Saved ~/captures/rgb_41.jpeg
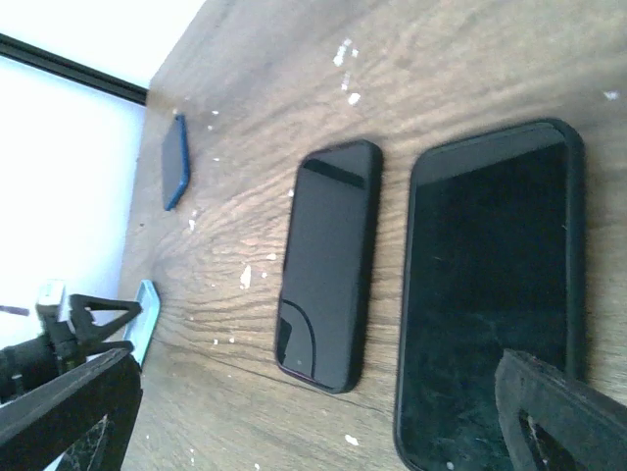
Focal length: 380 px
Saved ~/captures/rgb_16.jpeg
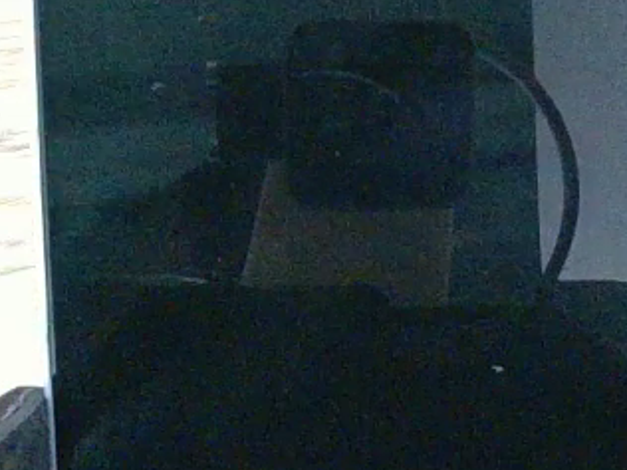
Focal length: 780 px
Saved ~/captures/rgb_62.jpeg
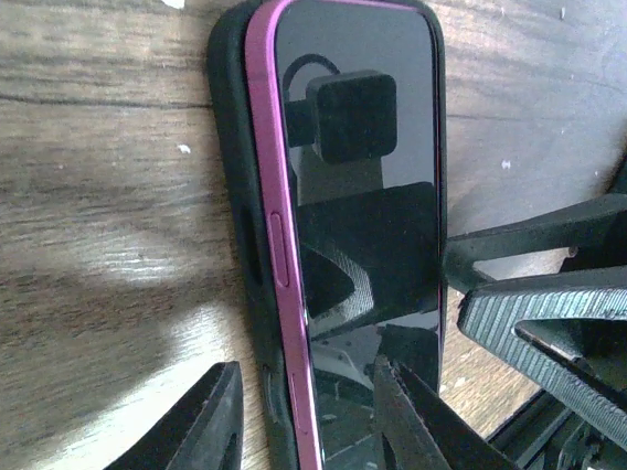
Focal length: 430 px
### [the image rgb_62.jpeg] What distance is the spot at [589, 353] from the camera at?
about 0.173 m

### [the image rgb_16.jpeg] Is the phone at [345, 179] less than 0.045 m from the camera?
no

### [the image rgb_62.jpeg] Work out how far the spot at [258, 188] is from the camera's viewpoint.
about 0.096 m

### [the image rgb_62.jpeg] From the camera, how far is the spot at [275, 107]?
about 0.088 m

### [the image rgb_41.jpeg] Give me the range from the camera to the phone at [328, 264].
about 0.235 m

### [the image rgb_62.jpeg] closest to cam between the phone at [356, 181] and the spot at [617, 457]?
the phone at [356, 181]

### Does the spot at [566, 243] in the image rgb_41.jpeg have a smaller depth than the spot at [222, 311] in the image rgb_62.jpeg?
no

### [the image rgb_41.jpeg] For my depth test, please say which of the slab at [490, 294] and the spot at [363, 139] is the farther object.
the spot at [363, 139]

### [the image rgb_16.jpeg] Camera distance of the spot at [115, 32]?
about 0.086 m

